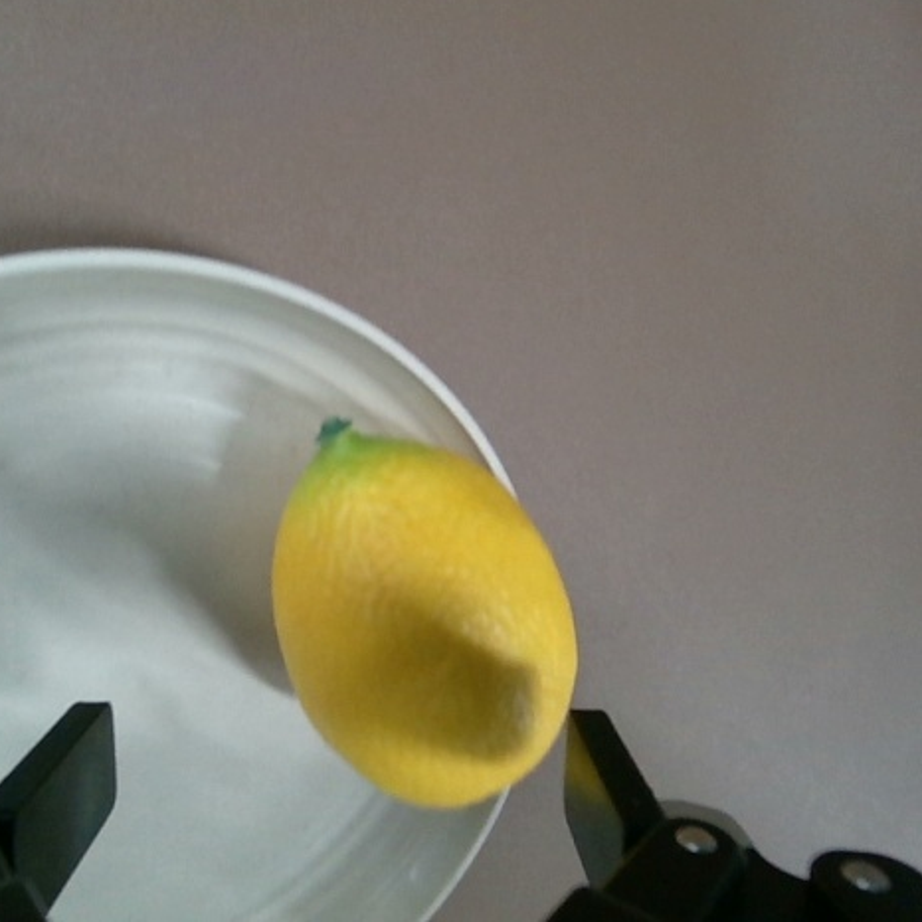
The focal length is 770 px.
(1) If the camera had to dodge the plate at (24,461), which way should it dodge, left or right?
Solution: right
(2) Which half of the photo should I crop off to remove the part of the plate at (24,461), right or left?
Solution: left
